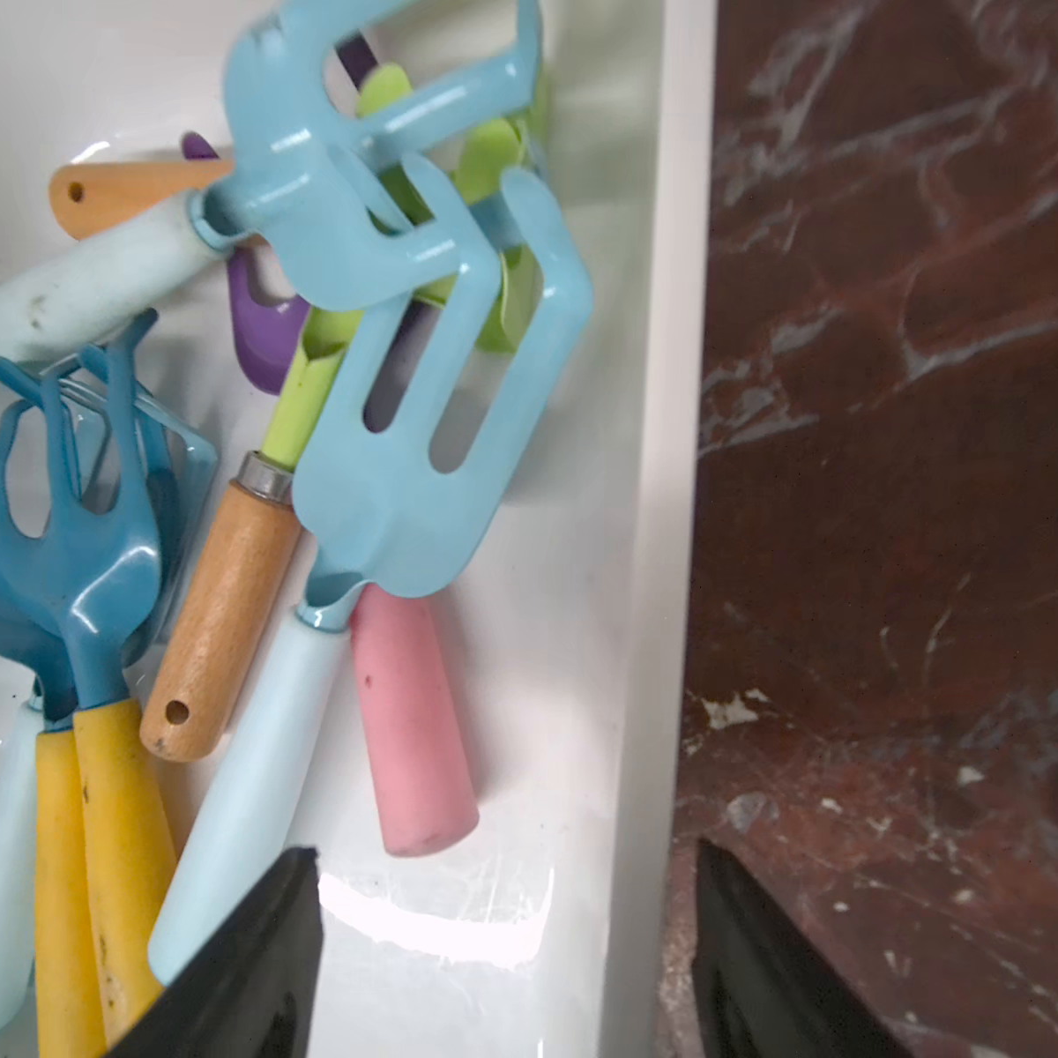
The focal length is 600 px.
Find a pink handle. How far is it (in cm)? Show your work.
Location: (422, 777)
Opposite edges: (364, 725), (455, 710)
Apparent span = sqrt((455 - 364)^2 + (725 - 710)^2) = 92 px
Actual span: about 2.3 cm
Distance = focal length * actual span / apparent span = 600 * 2.3 / 92 = 15.0 cm
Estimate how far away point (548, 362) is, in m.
0.130
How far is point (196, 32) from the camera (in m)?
0.182
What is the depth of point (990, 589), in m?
0.136
